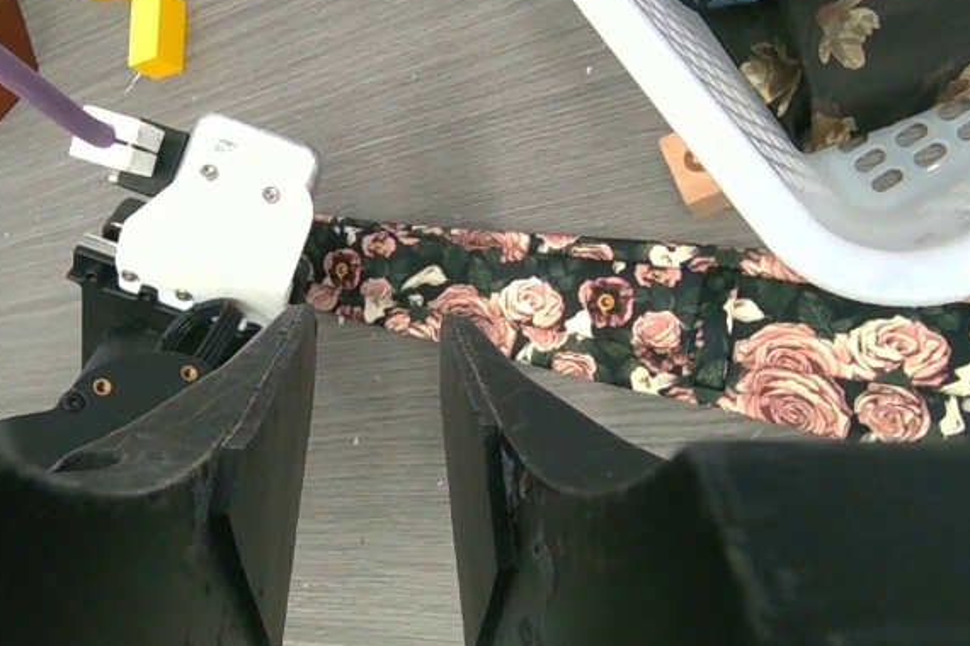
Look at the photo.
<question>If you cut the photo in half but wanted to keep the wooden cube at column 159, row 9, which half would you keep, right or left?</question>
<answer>Left.</answer>
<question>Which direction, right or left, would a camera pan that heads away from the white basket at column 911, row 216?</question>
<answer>Left.</answer>
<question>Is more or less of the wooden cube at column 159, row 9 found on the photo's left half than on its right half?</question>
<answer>More.</answer>
